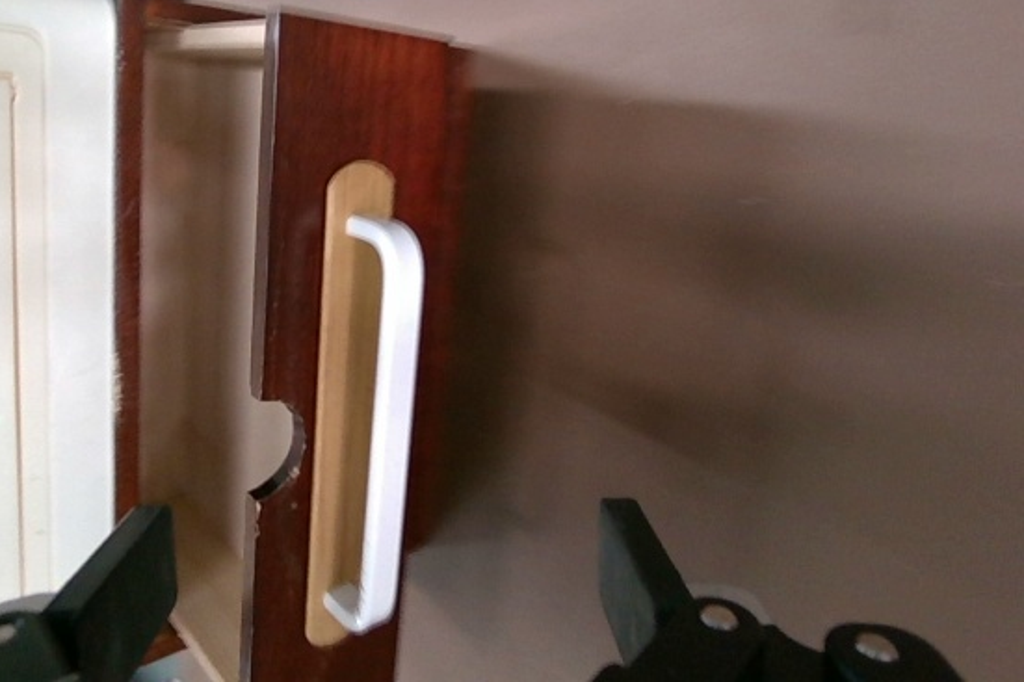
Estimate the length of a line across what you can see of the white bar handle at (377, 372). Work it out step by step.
Physical size ≈ 15.5 cm
Opposite edges: (360, 634), (387, 219)
Size in the image = √((387 - 360)² + (634 - 219)²) = 416 px
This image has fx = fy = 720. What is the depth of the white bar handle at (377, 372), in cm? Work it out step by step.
Depth = focal length · physical size / size in the image = 720 · 15.5 / 416 = 26.8 cm
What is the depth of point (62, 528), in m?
0.347
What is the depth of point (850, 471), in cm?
27.0
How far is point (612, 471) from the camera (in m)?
0.359
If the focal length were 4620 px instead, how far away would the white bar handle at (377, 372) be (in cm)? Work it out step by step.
Depth = focal length · physical size / size in the image = 4620 · 15.5 / 416 = 172.1 cm
